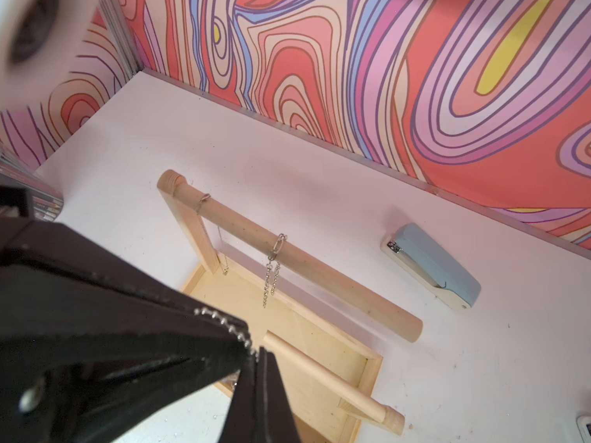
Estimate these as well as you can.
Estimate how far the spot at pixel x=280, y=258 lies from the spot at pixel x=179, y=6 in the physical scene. 56.7 cm
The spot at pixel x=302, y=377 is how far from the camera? 39.5 cm
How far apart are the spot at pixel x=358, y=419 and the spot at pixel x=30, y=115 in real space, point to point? 78.2 cm
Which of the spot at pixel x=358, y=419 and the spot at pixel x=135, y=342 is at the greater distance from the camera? the spot at pixel x=358, y=419
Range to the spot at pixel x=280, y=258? 21.5 cm
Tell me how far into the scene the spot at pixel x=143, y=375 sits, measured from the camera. 9.1 cm
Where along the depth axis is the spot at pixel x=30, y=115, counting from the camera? 47.6 cm
